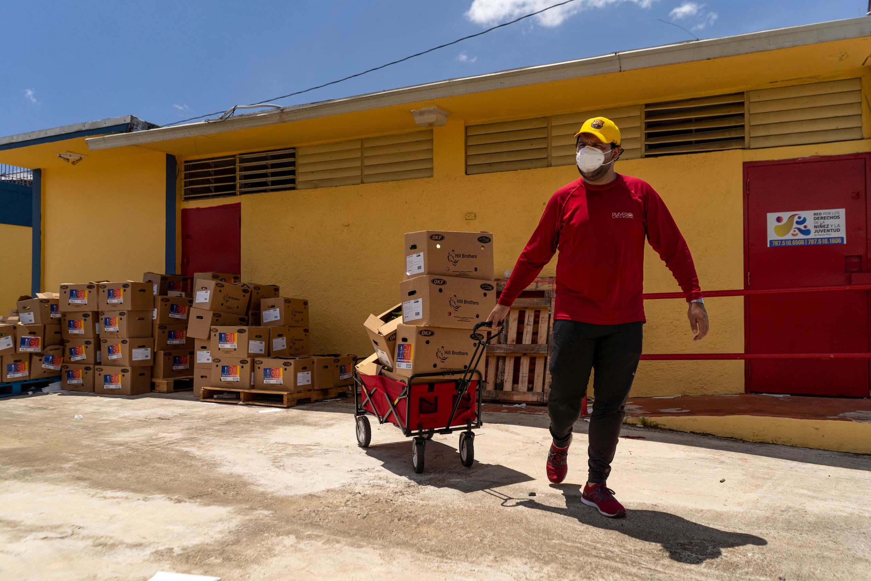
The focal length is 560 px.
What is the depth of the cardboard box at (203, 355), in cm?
716.0
